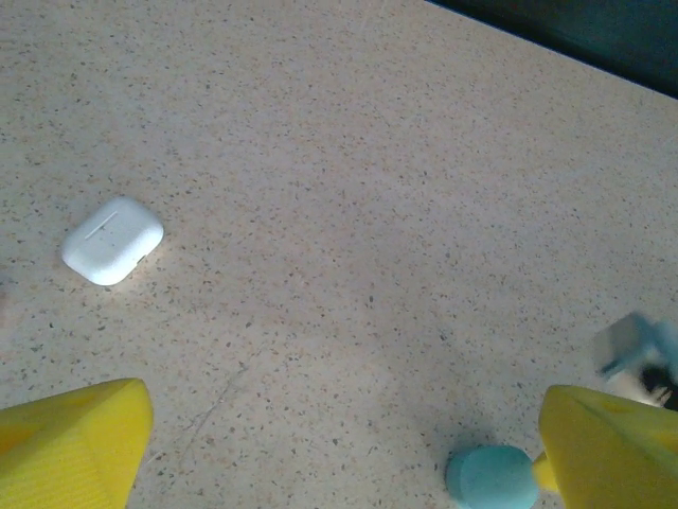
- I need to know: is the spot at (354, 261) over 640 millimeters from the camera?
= No
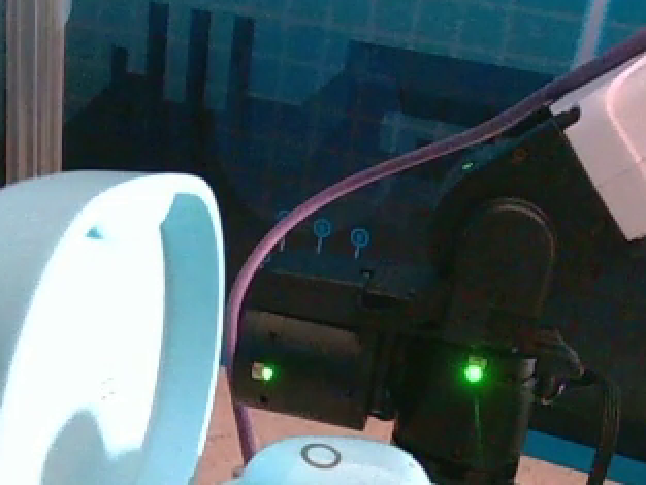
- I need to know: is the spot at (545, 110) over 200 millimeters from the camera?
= Yes
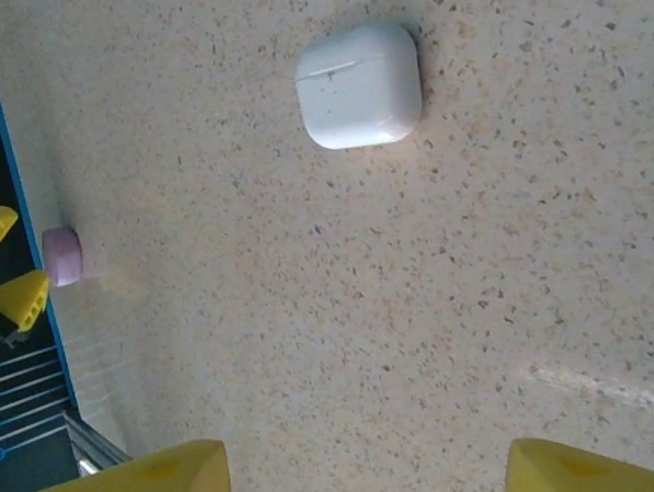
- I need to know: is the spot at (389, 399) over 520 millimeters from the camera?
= No
